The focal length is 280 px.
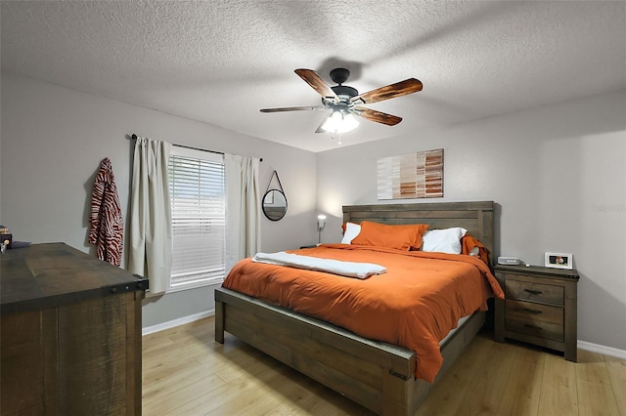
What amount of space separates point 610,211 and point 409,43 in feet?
8.06

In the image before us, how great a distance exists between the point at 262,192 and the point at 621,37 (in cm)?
371

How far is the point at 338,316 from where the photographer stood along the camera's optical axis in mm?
1856

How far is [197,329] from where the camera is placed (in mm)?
3117

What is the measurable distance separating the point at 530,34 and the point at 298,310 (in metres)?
2.38

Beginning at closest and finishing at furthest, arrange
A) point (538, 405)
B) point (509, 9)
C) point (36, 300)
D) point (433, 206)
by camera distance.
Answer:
point (36, 300)
point (509, 9)
point (538, 405)
point (433, 206)

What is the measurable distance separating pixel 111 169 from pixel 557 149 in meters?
4.42

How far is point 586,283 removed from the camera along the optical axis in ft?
8.83

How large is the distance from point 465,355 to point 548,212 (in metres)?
1.68

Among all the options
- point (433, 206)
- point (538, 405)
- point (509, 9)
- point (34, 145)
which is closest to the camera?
point (509, 9)

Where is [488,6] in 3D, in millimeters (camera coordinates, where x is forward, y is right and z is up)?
(1561, 962, 1107)

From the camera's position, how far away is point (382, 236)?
364cm

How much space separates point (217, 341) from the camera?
2766 mm

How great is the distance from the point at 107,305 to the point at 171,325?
281cm

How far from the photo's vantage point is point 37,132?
7.97ft

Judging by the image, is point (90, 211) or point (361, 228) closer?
point (90, 211)

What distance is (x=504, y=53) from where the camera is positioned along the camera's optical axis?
6.54ft

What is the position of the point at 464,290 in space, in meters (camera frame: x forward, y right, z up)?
(2.21, 1.17, -0.64)

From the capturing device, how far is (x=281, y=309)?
7.39 feet

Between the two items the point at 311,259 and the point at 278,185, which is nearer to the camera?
the point at 311,259

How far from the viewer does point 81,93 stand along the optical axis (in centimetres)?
265

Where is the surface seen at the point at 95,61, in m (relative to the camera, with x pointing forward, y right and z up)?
(2.13, -1.63, 1.10)

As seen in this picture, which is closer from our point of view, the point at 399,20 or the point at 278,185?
the point at 399,20
